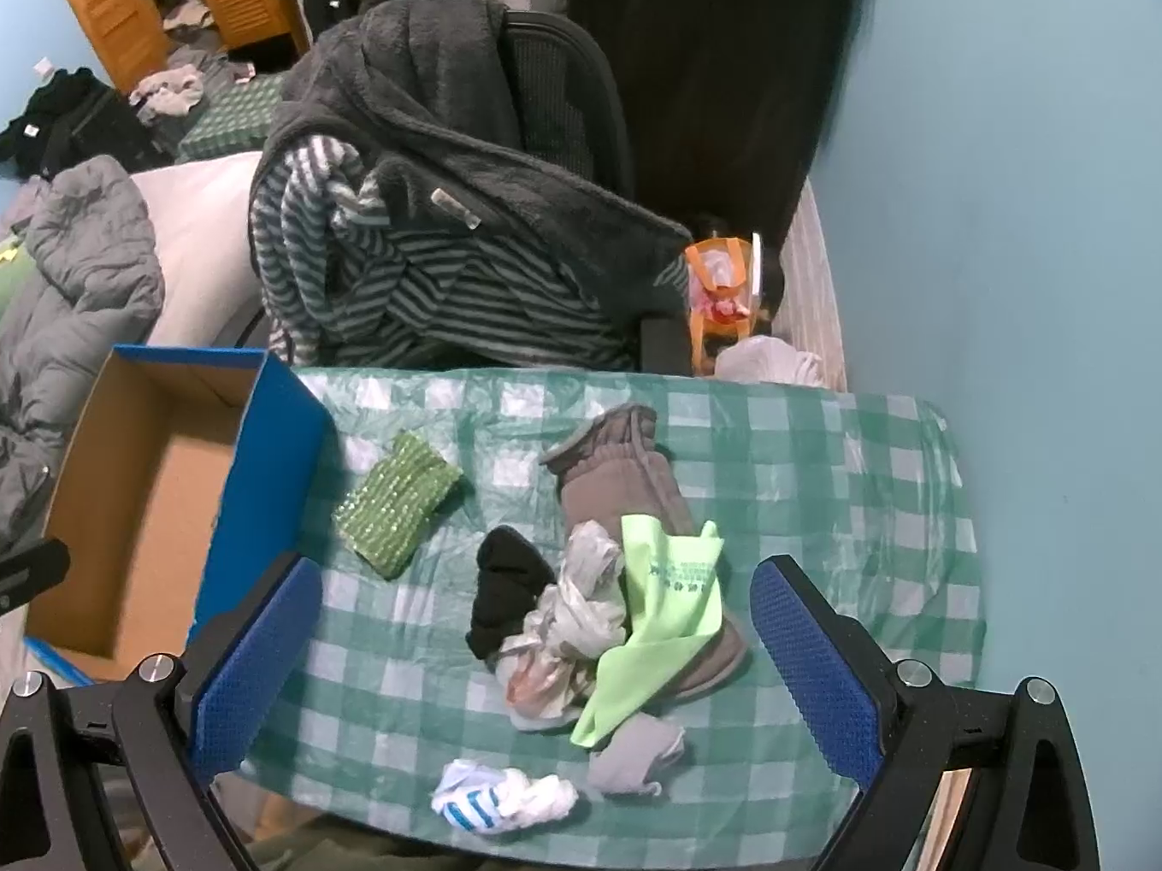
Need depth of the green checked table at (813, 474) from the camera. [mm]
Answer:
Approx. 389 millimetres
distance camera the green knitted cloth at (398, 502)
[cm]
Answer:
Approx. 40.3 centimetres
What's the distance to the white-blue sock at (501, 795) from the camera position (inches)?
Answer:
Approx. 10.9 inches
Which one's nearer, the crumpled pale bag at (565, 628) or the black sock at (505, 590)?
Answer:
The crumpled pale bag
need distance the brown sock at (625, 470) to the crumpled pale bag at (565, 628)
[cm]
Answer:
Approx. 11.5 centimetres
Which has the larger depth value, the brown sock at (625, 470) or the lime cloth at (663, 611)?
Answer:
The brown sock
